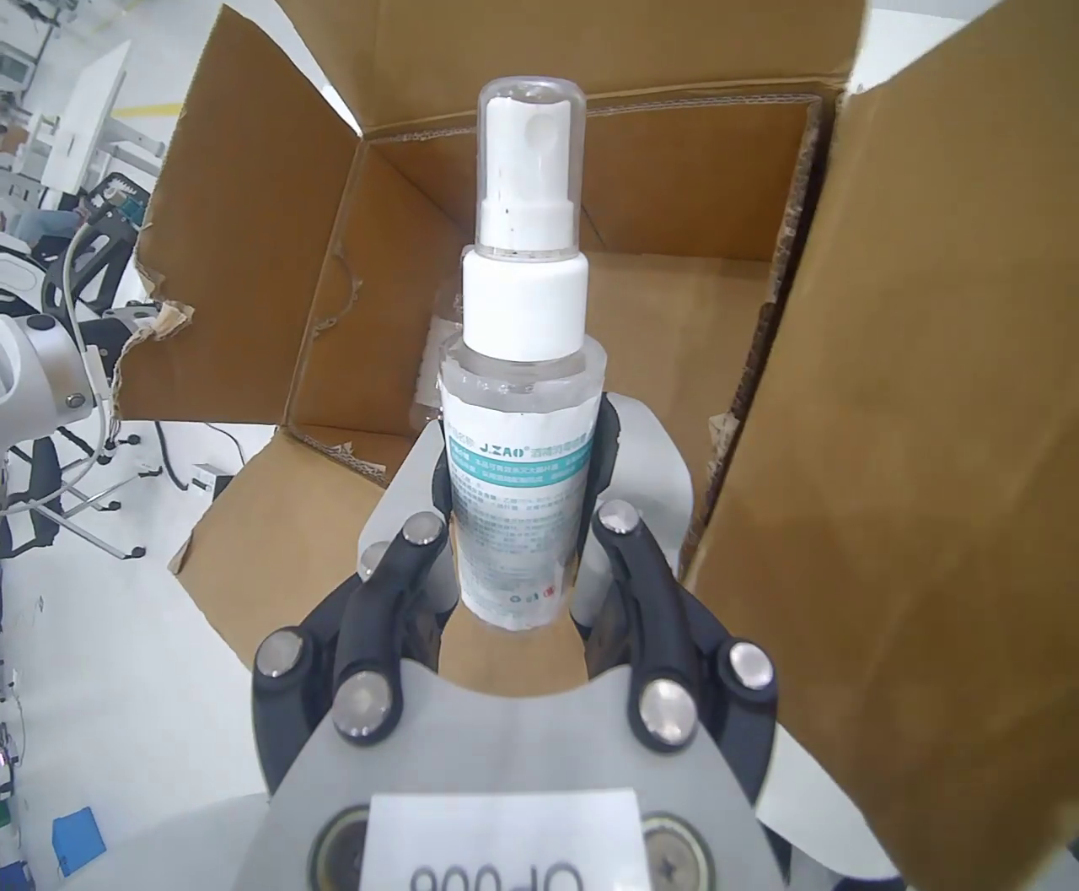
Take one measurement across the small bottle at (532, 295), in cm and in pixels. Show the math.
True size ≈ 13.5 cm
Opposite edges: (486, 621), (564, 81)
Size in pixels = √((564 - 486)² + (621 - 81)²) = 546 px
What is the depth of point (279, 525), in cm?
25.2
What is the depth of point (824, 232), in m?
0.151
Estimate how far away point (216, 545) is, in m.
0.259
